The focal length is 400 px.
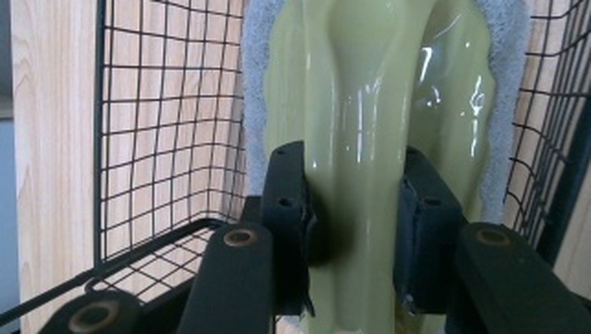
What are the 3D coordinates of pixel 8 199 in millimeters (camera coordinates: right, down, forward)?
(-829, 92, 1155)

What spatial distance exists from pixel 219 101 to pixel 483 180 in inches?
5.66

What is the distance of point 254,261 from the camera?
0.219ft

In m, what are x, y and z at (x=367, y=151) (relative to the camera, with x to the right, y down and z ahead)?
(0.015, -0.003, 0.084)

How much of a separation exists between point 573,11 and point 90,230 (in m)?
0.307

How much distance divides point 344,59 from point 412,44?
0.014m

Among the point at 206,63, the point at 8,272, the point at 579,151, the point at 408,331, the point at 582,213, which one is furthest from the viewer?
the point at 8,272

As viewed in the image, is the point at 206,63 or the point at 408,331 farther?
the point at 206,63

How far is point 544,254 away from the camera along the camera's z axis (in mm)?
67

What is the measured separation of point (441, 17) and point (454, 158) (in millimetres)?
35

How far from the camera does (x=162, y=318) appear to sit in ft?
0.219

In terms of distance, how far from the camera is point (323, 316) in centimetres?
9.5

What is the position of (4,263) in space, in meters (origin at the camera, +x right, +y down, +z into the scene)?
(-0.862, 0.285, 1.192)

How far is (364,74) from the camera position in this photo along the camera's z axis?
0.083m

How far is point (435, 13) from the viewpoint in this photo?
90 millimetres

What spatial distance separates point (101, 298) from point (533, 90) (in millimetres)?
155

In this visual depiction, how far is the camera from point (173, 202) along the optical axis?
24.1cm

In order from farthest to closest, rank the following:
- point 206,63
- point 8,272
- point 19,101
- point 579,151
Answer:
1. point 8,272
2. point 19,101
3. point 206,63
4. point 579,151

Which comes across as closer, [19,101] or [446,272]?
[446,272]

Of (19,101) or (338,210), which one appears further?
(19,101)

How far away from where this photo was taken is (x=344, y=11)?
84mm

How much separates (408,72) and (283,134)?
0.044 m

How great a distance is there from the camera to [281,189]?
8.3 centimetres
